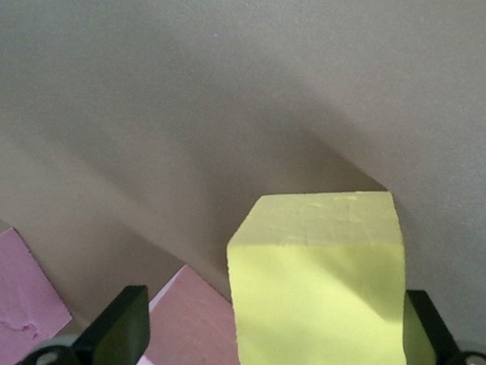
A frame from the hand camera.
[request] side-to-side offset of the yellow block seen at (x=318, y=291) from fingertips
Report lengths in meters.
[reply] 0.016 metres to the right
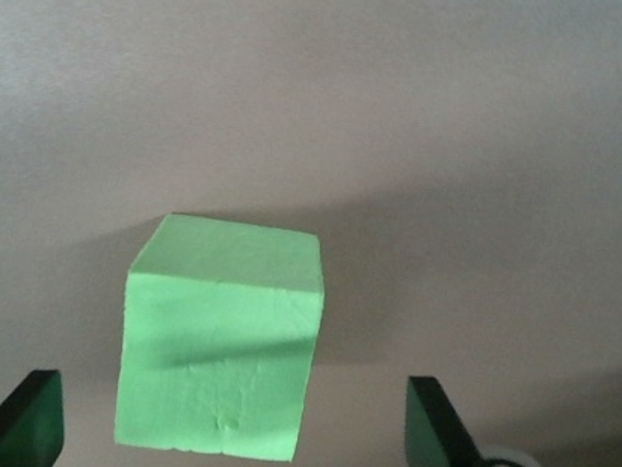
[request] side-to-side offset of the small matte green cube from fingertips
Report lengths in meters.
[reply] 0.005 metres to the left
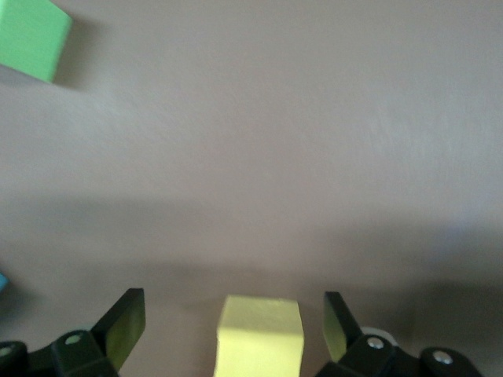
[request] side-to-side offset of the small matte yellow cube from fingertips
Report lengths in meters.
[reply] 0.015 metres to the right
